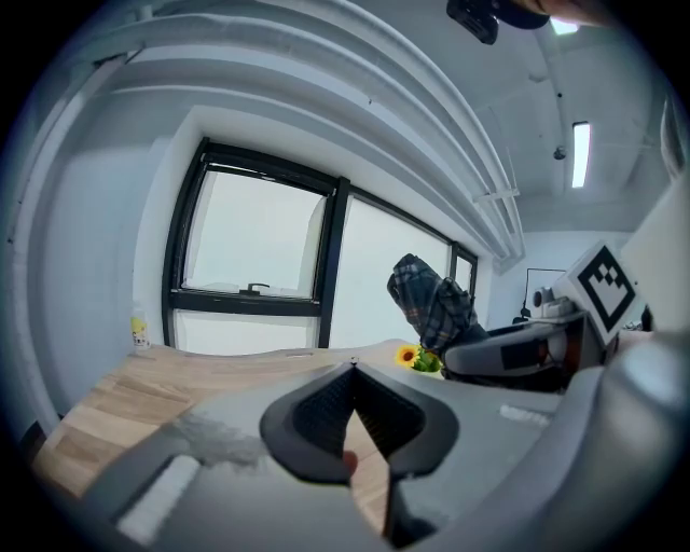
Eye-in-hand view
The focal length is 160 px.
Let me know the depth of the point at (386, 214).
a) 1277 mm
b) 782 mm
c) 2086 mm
a)
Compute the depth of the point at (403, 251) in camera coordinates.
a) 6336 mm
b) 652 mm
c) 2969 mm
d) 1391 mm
d)
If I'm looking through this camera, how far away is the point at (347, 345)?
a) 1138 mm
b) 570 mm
a)
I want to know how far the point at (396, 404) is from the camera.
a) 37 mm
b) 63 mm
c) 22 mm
b)
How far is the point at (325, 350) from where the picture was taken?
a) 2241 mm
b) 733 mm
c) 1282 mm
b)
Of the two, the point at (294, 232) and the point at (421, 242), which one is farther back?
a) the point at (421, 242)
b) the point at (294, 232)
a)
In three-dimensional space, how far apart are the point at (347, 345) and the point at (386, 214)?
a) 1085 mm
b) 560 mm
a)
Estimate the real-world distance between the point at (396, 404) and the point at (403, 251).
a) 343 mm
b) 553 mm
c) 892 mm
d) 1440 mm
d)
